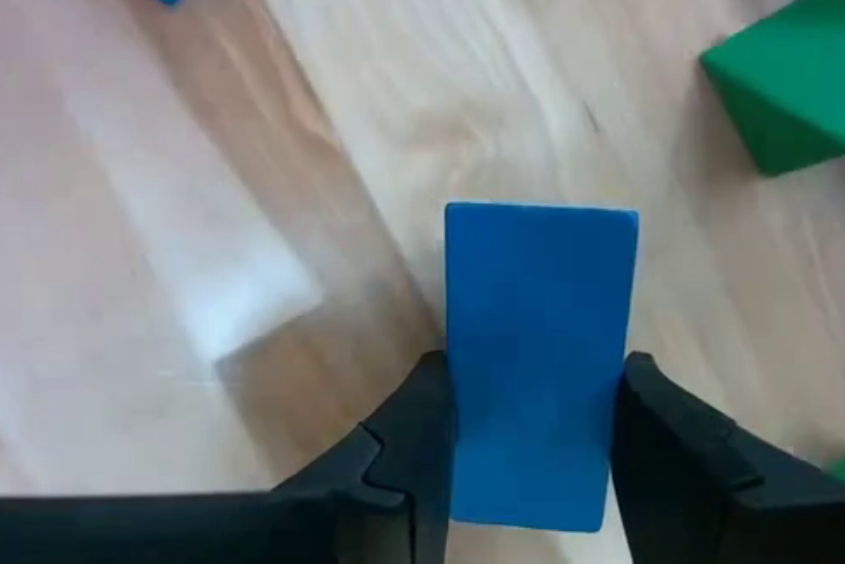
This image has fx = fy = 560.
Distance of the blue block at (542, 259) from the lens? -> 3.5 in
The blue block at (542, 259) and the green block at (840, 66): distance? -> 2.6 in
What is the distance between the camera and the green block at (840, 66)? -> 4.0 in
